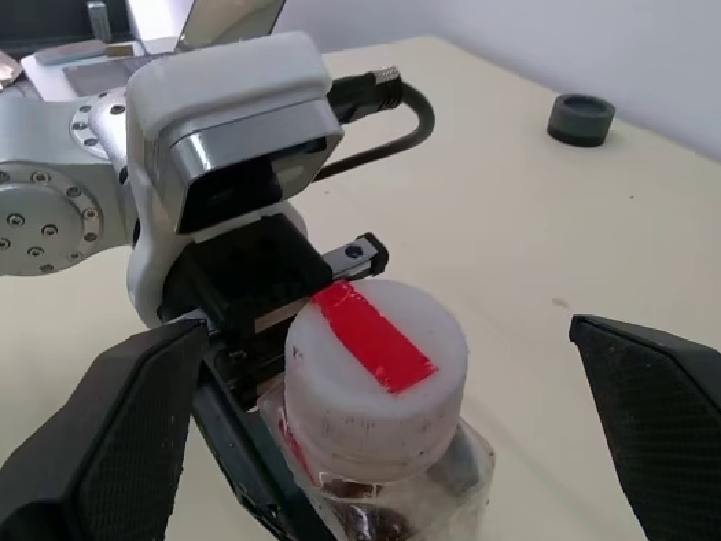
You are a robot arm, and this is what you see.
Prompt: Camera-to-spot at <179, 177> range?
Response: approximately 11.6cm

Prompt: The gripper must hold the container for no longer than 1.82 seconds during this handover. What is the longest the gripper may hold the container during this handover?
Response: 1.82 seconds

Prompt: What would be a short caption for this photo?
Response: Two robot grippers at a bottle

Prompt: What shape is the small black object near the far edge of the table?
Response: It is a short, round cylinder with a hollow in its top.

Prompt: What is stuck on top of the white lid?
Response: A strip of red tape

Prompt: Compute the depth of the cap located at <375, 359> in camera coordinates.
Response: approximately 11.1cm

